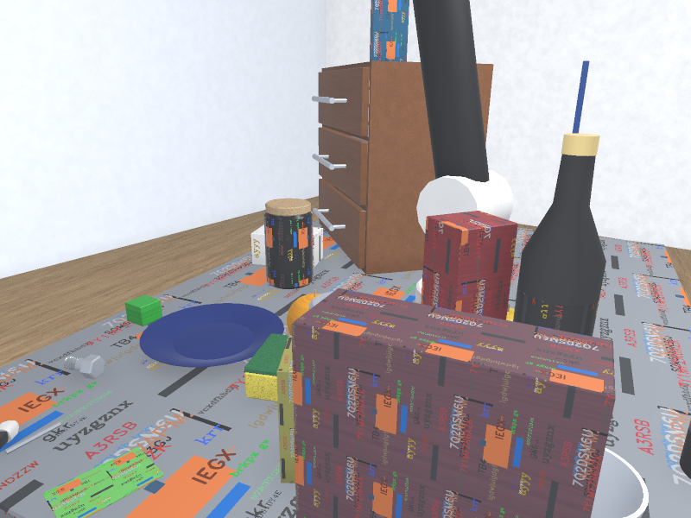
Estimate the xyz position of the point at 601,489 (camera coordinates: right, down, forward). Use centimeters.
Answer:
(19.2, 17.3, 38.2)

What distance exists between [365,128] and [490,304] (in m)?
0.459

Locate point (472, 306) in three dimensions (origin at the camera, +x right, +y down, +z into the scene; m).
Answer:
(0.135, 0.051, 0.541)

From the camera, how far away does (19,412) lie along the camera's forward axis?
55.4 centimetres

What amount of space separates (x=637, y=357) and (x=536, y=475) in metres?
0.526

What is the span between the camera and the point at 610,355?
0.840ft

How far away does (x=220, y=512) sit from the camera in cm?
42.7

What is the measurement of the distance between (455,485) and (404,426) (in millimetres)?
41

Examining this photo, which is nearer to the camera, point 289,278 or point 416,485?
point 416,485

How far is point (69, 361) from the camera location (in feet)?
2.042

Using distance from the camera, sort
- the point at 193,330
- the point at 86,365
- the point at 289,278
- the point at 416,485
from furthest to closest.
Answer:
the point at 289,278 > the point at 193,330 > the point at 86,365 > the point at 416,485

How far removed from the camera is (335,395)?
0.290 m

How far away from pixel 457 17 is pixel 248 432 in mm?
600

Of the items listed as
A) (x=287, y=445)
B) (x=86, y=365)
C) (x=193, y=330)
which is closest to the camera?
(x=287, y=445)

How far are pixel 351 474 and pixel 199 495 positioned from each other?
20.9 centimetres

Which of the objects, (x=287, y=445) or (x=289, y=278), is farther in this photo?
(x=289, y=278)

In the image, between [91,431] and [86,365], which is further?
[86,365]

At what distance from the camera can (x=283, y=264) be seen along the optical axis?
2.880 ft

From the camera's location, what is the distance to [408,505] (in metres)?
0.289

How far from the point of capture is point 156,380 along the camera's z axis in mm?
617

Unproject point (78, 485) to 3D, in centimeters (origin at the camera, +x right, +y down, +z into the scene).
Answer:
(-23.8, 20.2, 45.2)

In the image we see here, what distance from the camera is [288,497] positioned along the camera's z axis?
0.443 metres

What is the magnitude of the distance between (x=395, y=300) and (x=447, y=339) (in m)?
0.058
